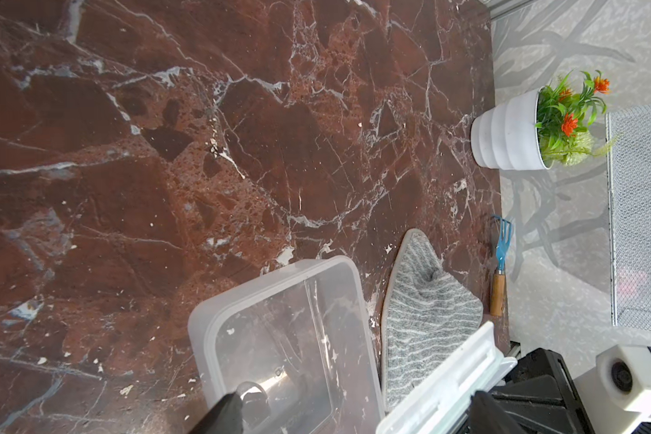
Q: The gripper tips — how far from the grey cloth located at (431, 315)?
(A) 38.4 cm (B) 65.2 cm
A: (A)
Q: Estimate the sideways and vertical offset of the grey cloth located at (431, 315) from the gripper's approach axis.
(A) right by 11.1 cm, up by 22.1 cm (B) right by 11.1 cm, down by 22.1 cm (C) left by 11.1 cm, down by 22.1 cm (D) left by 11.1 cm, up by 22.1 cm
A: (B)
